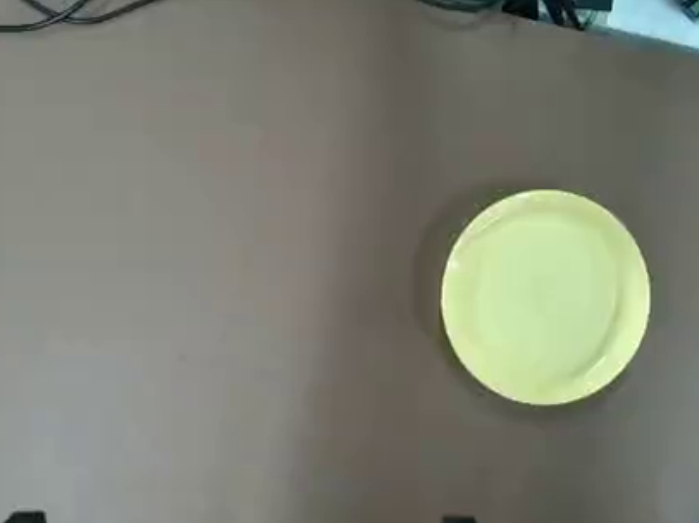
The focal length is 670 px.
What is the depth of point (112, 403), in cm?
57.2
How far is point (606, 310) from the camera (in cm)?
59.2
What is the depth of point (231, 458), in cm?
57.8
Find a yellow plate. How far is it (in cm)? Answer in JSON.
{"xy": [546, 291], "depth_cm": 59.0}
